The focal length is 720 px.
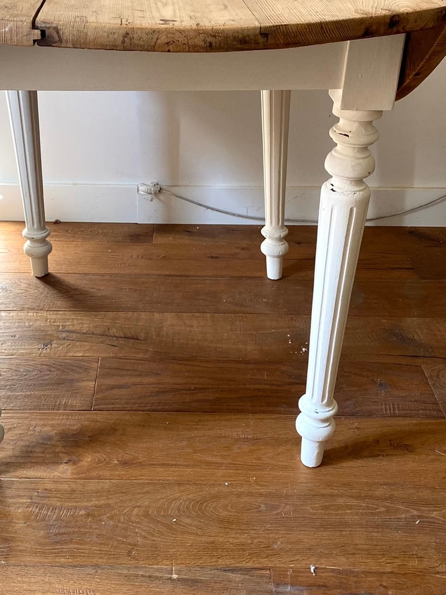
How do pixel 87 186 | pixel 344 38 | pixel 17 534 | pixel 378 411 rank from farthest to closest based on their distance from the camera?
pixel 87 186 > pixel 378 411 > pixel 17 534 > pixel 344 38

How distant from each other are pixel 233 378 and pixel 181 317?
229mm

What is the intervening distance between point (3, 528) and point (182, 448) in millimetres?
313

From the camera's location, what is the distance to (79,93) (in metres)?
1.78

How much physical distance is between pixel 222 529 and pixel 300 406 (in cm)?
22

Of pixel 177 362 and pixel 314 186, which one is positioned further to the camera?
pixel 314 186

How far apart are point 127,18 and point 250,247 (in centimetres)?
112

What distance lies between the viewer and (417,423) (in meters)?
1.31

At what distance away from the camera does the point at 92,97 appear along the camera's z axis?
176cm

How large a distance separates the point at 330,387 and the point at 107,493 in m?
0.38

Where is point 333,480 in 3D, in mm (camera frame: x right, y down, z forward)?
(171, 285, 1179)

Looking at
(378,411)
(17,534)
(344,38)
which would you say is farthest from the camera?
(378,411)

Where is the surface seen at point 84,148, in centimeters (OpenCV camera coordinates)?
(-36, -39, 183)

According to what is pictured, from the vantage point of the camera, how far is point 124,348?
4.77 ft

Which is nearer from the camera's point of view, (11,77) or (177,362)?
(11,77)

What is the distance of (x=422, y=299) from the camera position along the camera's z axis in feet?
5.45

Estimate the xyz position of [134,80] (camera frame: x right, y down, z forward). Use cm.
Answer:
(-11, -27, 87)

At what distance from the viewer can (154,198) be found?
190cm

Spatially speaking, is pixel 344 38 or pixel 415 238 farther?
pixel 415 238

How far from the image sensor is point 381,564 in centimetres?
104

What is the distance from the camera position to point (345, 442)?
1.26 meters

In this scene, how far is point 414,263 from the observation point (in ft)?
5.91

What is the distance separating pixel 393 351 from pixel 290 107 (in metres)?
0.68
